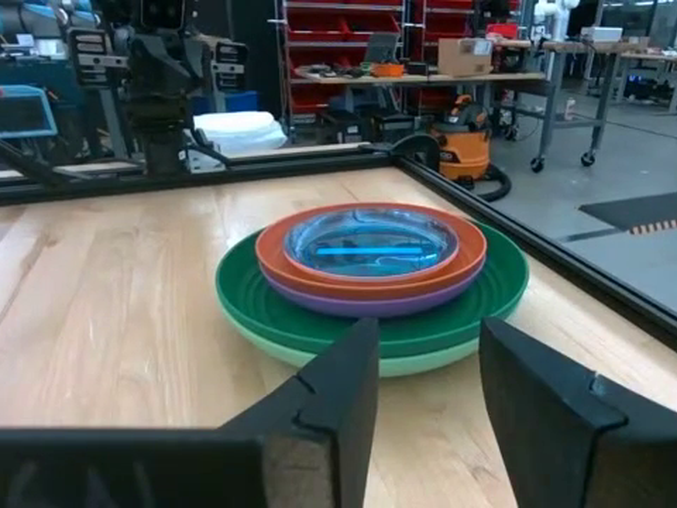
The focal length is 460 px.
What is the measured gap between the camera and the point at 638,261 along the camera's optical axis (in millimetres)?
2132

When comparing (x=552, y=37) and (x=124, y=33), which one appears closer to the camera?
(x=124, y=33)

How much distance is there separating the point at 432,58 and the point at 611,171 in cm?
167.1

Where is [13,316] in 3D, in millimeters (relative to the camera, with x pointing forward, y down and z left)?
(404, 52, 268)

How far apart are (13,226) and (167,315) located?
0.314 m

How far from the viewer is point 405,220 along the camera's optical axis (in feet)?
1.490

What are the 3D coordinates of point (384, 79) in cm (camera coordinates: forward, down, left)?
(293.1, -112.1, -30.0)

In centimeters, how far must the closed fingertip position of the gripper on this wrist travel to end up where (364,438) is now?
3.3

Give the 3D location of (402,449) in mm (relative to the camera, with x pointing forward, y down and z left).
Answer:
(265, 115, -38)

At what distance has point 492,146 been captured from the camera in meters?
4.054

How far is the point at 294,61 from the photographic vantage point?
3.658 metres

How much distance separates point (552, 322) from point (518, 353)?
12.76 inches

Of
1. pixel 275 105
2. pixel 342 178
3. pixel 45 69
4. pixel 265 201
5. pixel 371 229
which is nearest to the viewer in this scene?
pixel 371 229

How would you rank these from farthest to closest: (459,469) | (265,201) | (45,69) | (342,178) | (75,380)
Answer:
(45,69), (342,178), (265,201), (75,380), (459,469)

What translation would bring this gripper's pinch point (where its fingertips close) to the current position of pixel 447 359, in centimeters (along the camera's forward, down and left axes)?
(18.4, 4.9, -5.0)

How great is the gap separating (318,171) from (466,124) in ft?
8.181

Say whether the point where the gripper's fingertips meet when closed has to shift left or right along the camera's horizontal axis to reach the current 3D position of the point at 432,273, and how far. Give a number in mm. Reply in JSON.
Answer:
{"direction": "right", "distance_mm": 52}

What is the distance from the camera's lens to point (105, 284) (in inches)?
17.63

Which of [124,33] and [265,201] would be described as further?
[265,201]

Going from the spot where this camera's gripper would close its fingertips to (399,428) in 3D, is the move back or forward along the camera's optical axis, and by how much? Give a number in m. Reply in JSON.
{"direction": "forward", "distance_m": 0.171}

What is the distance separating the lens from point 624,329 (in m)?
0.353

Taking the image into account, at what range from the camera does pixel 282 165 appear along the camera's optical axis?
733 mm

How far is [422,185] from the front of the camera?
68.6cm

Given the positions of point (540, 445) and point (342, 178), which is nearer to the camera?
point (540, 445)

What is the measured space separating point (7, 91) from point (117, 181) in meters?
2.690

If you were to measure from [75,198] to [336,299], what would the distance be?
0.505 meters

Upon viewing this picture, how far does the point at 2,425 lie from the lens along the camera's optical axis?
0.975ft
